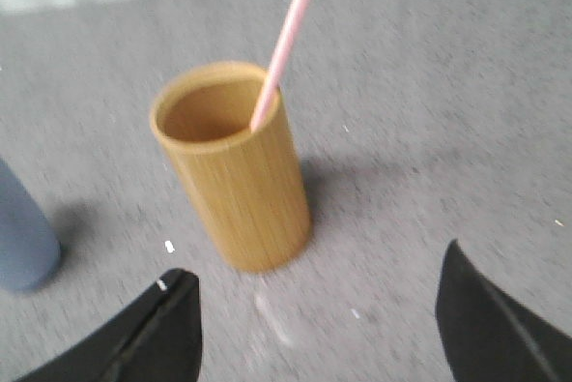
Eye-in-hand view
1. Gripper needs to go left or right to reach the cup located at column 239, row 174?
Left.
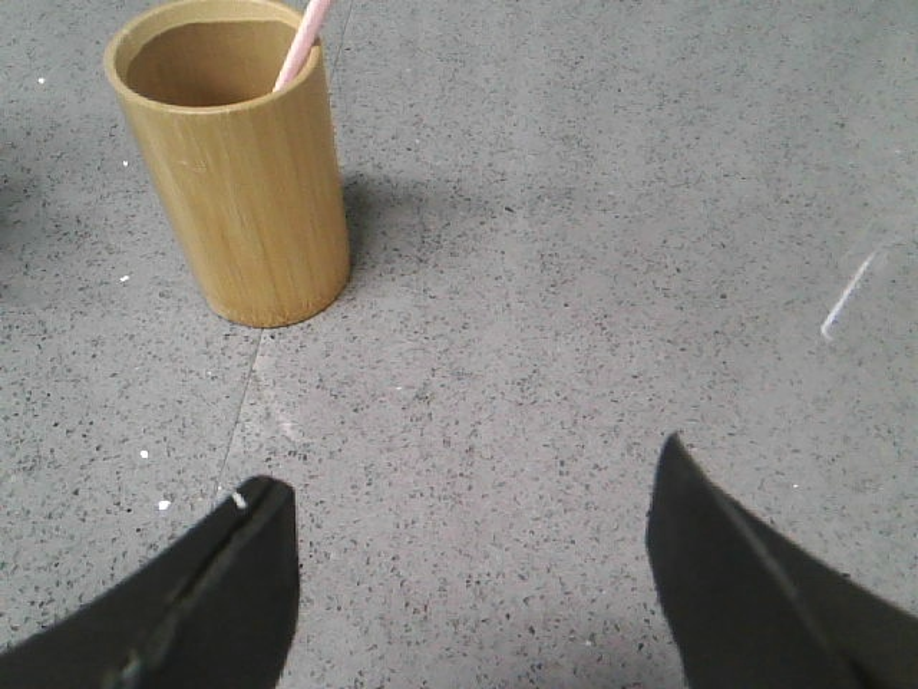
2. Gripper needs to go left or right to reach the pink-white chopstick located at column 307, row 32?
Left.
